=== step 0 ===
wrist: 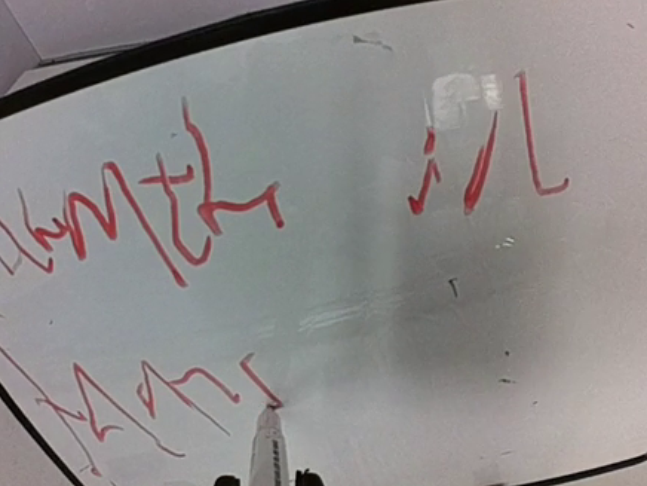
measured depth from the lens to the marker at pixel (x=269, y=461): 119 mm
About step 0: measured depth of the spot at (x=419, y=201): 133 mm
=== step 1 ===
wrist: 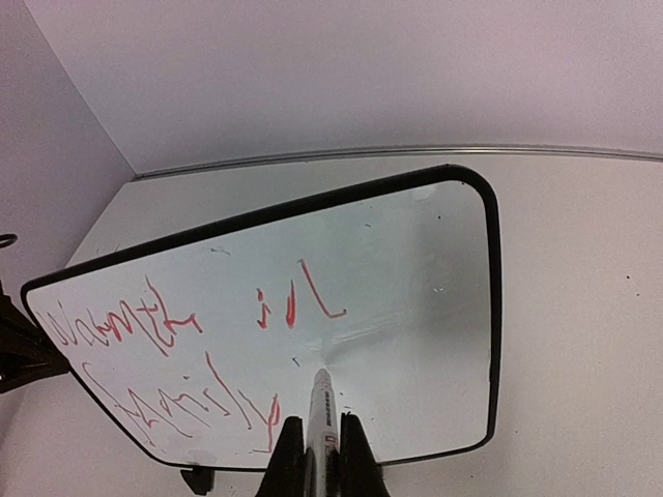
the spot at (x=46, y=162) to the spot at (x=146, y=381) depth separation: 354 mm
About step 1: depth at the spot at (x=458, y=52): 382 mm
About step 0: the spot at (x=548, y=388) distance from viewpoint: 170 mm
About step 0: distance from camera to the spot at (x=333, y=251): 142 mm
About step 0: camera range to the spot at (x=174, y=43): 112 mm
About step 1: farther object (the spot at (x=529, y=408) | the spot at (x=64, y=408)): the spot at (x=64, y=408)
